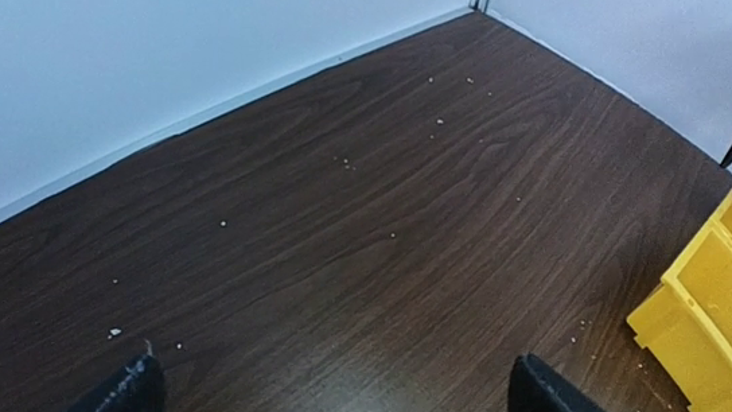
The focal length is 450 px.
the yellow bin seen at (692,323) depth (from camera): 26.9 centimetres
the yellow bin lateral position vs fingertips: 29.1 centimetres right
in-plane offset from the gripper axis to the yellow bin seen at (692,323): 29.1 centimetres right, then 15.3 centimetres down
